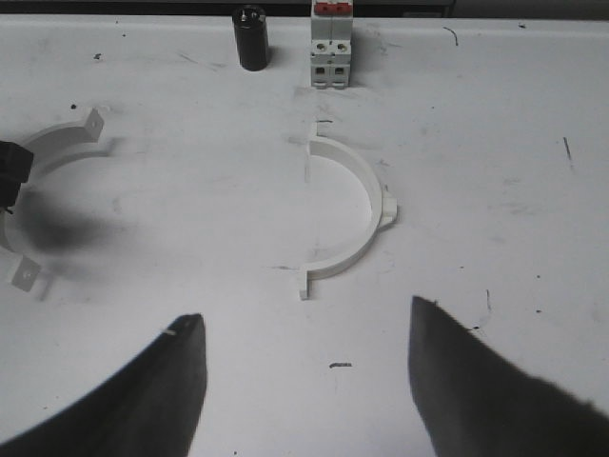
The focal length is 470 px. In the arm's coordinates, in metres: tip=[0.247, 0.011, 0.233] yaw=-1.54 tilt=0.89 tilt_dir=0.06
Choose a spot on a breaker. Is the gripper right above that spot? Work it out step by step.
Breaker: at (330, 16)
Where the gripper would land: (324, 438)
Offset right in the image ≈ 0.016 m
Offset up in the image ≈ 0.312 m
Image right, in the arm's axes = (cos(yaw), sin(yaw)) = (cos(-1.54), sin(-1.54)) = (0.031, -1.000)
Image up, in the arm's axes = (-sin(yaw), cos(yaw)) = (1.000, 0.031)
Move = offset right × image right + offset up × image up = 0.016 × (0.031, -1.000) + 0.312 × (1.000, 0.031) = (0.312, -0.006) m
Goal = tip + move = (0.247, 0.011) + (0.312, -0.006) = (0.559, 0.005) m
Distance to move = √(0.312² + (-0.006)²) = 0.312 m
Lined up (within 0.02 m)? 0.312 ≥ 0.02, so no
